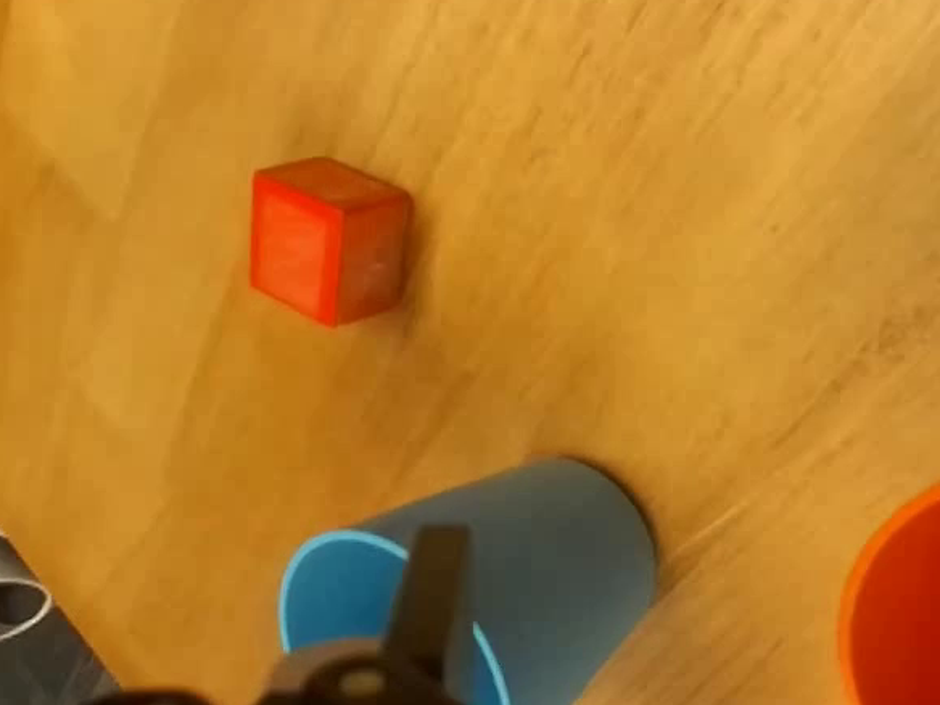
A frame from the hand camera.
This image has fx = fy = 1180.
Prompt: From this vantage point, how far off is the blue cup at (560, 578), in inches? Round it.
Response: 11 in

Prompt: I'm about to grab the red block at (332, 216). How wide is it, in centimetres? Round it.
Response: 4 cm

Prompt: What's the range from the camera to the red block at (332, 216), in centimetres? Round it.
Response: 32 cm

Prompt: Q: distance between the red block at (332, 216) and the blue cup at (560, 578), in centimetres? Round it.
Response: 12 cm

